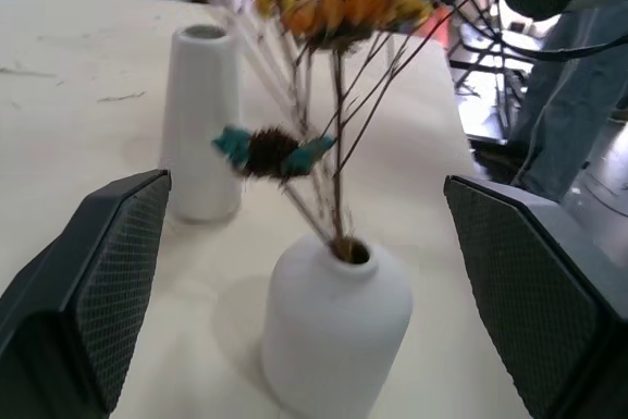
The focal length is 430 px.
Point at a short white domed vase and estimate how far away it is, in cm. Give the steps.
Pixel: (339, 316)
Edge pixels: (265, 320), (402, 340)
Apparent size = √((402 − 265)² + (340 − 320)²) = 138 px
Actual size ≈ 6.7 cm
Depth = focal length × actual size ÷ apparent size = 430 × 6.7 ÷ 138 = 20.9 cm
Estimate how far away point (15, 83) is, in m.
0.51
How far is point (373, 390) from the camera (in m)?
0.22
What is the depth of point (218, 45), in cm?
28.6
